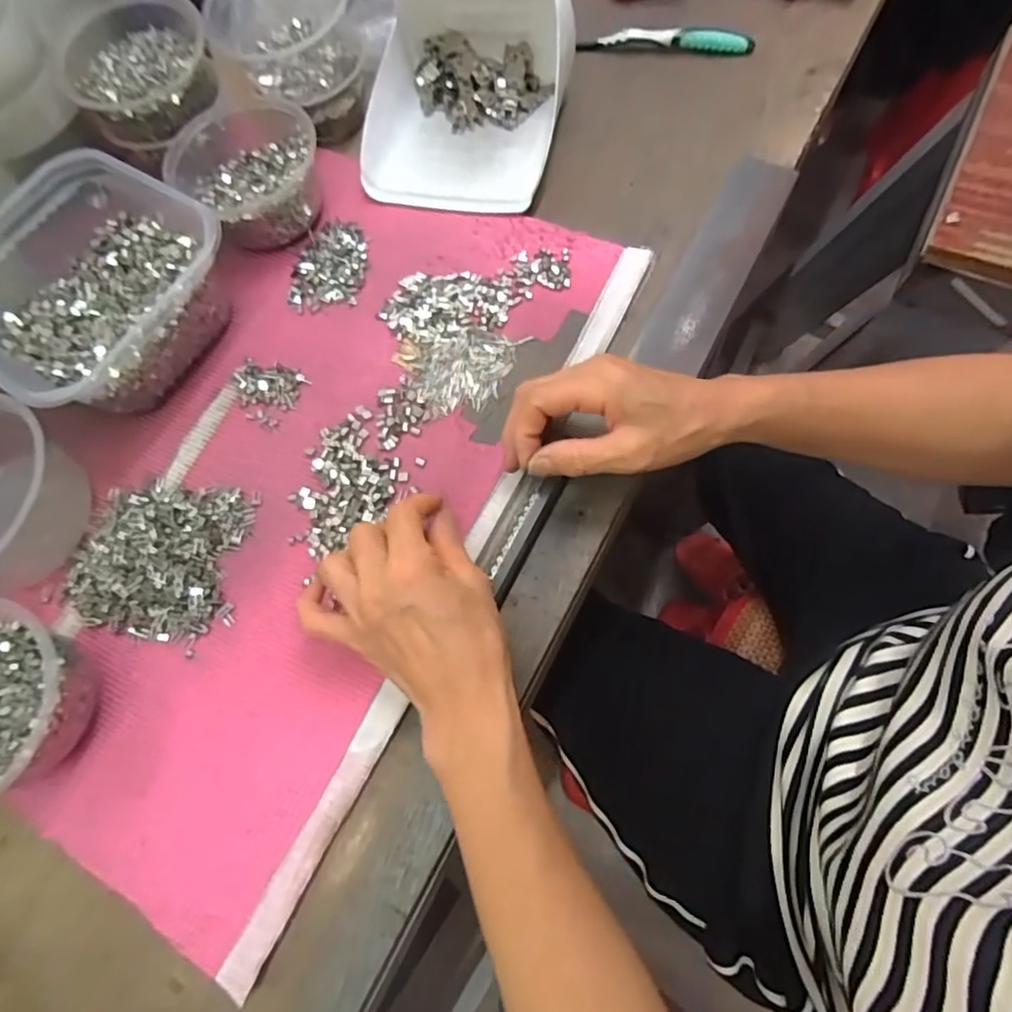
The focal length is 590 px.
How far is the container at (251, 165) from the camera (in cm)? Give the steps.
Edge pixels: (162, 174), (318, 174)
Physical span ~ 12.4 cm
Span in pixels = 318 - 162 = 156 px
Distance from the camera = focal length * physical span / span in pixels = 590 * 12.4 / 156 = 46.9 cm
